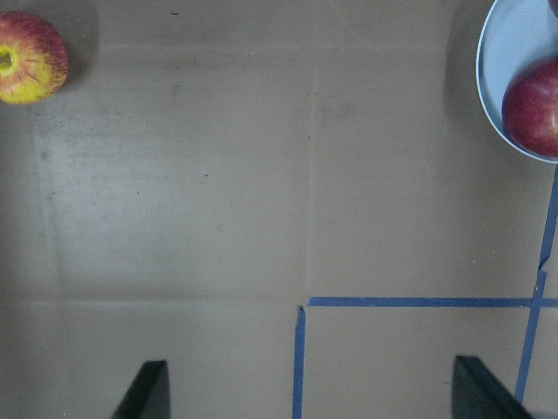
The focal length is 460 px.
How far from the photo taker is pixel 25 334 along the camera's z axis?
474mm

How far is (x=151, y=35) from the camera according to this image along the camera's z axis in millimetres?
389

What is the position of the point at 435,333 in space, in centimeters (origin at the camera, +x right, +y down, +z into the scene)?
(16.0, 12.6, 47.6)

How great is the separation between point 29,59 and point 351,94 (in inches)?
10.12

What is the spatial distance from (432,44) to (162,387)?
36.0cm

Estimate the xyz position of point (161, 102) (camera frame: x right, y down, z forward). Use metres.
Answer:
(-0.103, -0.094, 0.406)

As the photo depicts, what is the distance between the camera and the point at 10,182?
1.399ft

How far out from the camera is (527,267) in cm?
45.5

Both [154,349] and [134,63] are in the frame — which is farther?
[154,349]

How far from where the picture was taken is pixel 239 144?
417 millimetres

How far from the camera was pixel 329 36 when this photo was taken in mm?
390

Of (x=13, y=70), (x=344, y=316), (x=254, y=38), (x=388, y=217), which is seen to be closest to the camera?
(x=13, y=70)

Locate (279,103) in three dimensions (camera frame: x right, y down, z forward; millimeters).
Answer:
(0, -93, 407)

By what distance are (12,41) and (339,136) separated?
269 mm

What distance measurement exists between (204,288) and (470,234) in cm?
26.2

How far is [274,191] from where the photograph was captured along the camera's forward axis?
0.43 meters

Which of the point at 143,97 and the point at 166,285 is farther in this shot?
the point at 166,285

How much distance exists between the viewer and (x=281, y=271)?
45.4cm

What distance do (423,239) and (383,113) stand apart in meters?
0.13

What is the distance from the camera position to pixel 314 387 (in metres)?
0.49

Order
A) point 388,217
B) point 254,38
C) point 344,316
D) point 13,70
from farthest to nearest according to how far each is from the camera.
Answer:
point 344,316, point 388,217, point 254,38, point 13,70

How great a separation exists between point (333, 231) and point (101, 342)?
0.862 ft
